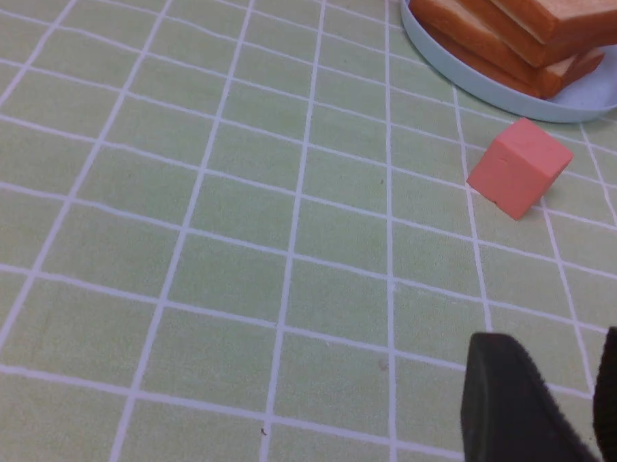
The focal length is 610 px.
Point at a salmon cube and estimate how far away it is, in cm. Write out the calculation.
Position in the image: (521, 166)
Edges: (492, 201), (546, 132)
Span in the image = sqrt((546 - 492)^2 + (201 - 132)^2) = 88 px
True span: about 4.8 cm
Distance from the camera = focal length * true span / span in the image = 610 * 4.8 / 88 = 33.3 cm
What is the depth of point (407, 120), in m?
0.394
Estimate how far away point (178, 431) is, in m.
0.212
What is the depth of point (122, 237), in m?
0.261
